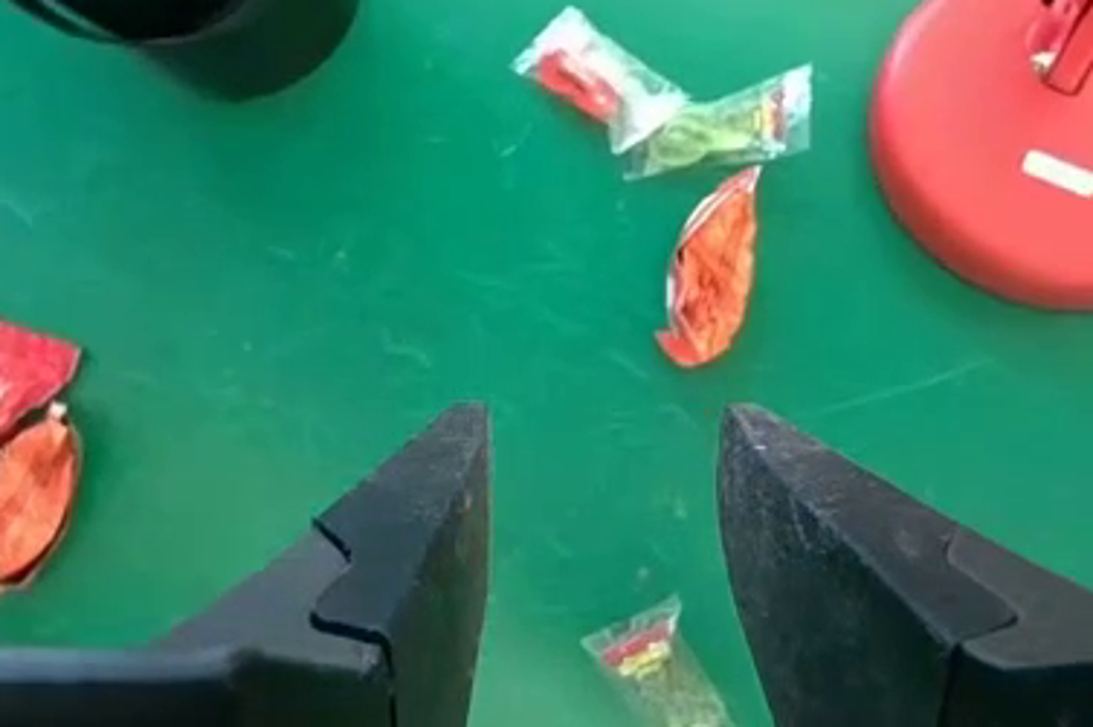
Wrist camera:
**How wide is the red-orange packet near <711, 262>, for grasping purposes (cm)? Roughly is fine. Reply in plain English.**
A gripper closing on the red-orange packet near <711, 262> needs an opening of about 3 cm.

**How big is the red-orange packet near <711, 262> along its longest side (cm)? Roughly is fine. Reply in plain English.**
In real life, the red-orange packet near <711, 262> is about 7 cm long.

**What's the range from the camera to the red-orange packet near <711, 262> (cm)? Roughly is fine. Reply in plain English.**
Seen from the camera, the red-orange packet near <711, 262> lies at a depth of 36 cm.

